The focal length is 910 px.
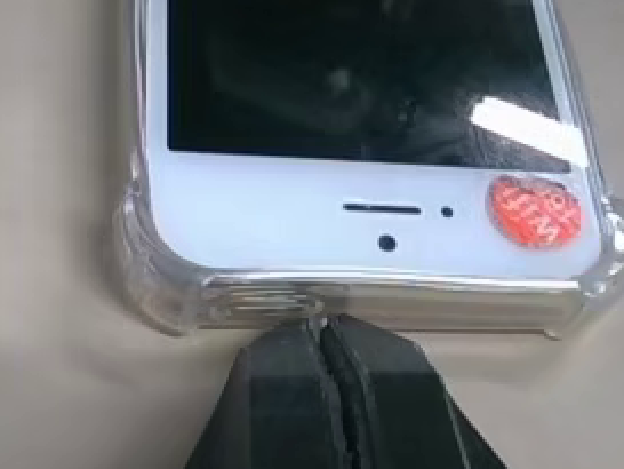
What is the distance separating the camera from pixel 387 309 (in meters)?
0.106

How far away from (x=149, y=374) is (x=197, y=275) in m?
0.012

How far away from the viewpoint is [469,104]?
0.119m

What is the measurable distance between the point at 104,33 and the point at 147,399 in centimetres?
5.2

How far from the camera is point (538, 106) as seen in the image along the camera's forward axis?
0.122m

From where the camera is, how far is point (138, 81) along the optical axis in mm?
108

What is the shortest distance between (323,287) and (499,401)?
1.03 inches

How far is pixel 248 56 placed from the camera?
0.114m

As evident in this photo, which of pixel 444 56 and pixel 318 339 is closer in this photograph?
pixel 318 339

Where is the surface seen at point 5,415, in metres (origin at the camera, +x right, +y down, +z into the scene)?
(-0.032, 0.019, 0.091)

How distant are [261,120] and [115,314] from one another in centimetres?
2.9

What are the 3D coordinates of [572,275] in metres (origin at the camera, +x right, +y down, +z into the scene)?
(0.030, 0.005, 0.109)

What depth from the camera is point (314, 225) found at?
0.341 ft

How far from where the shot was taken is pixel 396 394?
74mm

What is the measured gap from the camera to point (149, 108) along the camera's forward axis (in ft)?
0.349
